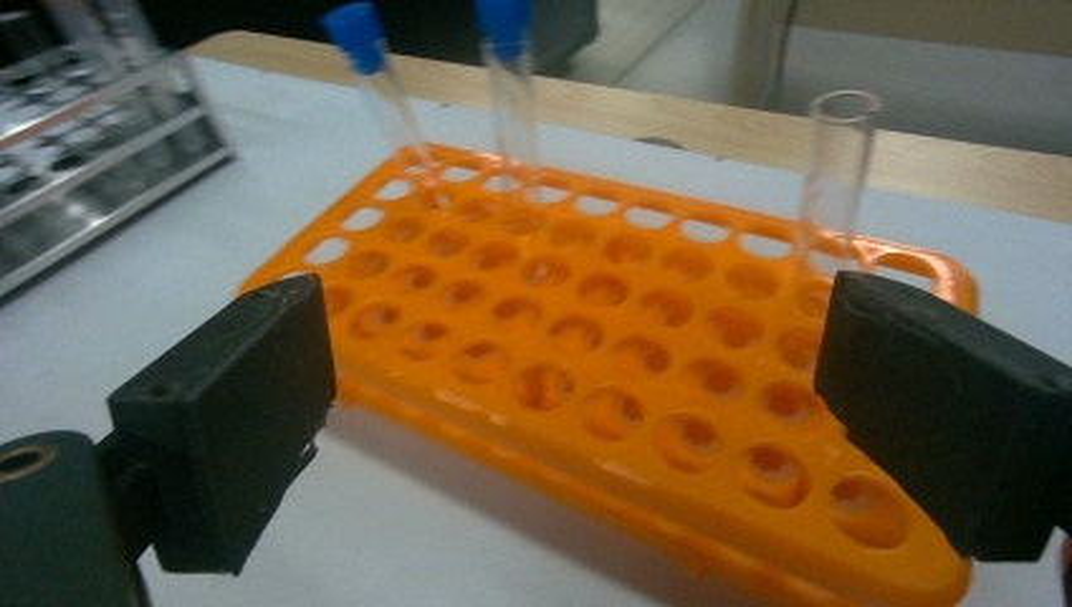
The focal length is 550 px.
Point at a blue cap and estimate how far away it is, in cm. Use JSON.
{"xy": [504, 39], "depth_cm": 17.5}
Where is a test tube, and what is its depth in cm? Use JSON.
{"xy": [519, 158], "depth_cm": 20.7}
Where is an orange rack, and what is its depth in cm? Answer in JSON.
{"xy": [582, 330], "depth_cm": 18.4}
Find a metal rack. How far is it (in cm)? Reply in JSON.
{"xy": [79, 183], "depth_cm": 30.9}
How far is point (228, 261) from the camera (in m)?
0.303
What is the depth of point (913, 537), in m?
0.127
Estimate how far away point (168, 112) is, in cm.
33.7
